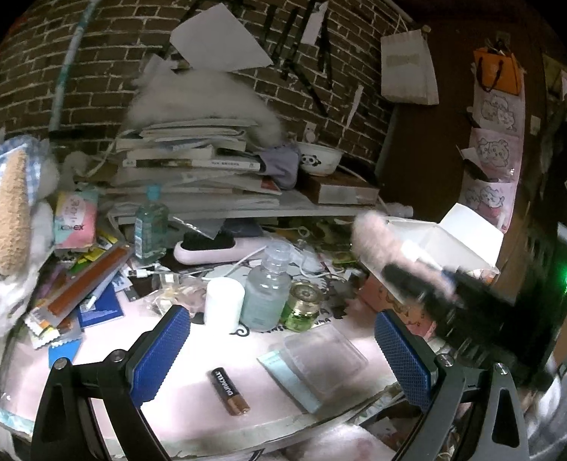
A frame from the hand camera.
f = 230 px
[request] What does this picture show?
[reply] It shows a robot gripper with blue-padded fingers in front of a cluttered table holding bottles, jars, packets and stacked papers, with a brick-patterned wall behind.
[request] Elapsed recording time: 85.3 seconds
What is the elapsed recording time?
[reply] The elapsed recording time is 85.3 seconds.
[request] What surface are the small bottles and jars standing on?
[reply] They are standing on a cluttered, pale pink tabletop.
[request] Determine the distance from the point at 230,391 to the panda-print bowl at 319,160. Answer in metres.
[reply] 0.43 m
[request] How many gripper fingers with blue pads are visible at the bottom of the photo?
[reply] Two fingers
